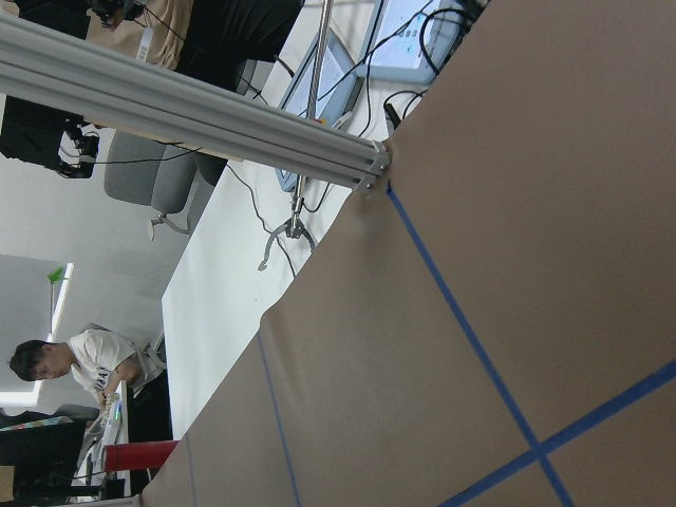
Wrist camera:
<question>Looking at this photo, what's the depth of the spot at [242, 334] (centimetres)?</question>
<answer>around 118.0 cm</answer>
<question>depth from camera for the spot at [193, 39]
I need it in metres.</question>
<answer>around 1.496 m</answer>
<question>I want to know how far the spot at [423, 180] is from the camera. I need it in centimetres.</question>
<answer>around 58.0 cm</answer>
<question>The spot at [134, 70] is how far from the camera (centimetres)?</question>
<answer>around 45.3 cm</answer>
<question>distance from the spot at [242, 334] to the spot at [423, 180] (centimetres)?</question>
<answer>around 74.3 cm</answer>
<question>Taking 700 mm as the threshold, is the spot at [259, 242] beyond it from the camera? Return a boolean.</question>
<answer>true</answer>
